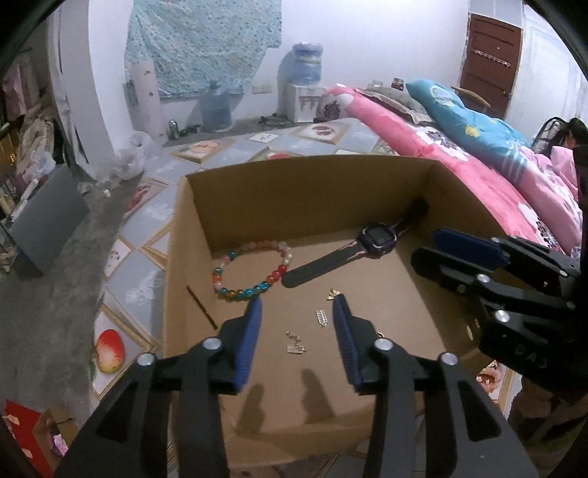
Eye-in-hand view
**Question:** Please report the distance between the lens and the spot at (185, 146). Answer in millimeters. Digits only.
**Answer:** 463

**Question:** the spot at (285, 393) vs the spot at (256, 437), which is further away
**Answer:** spot at (285, 393)

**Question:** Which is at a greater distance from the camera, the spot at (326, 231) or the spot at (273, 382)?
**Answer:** spot at (326, 231)

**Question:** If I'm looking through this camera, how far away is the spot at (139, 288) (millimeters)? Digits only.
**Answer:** 227

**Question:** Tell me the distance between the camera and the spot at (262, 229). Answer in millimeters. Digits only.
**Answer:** 251

